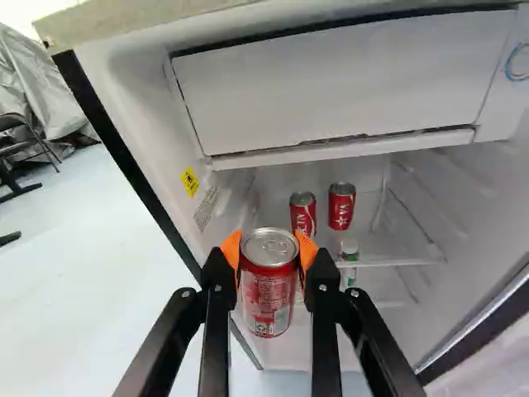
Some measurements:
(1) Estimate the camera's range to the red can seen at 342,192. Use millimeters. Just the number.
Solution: 418
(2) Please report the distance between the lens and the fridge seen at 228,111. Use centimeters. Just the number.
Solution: 22.5
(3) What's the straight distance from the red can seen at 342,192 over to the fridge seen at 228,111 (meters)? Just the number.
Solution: 0.288
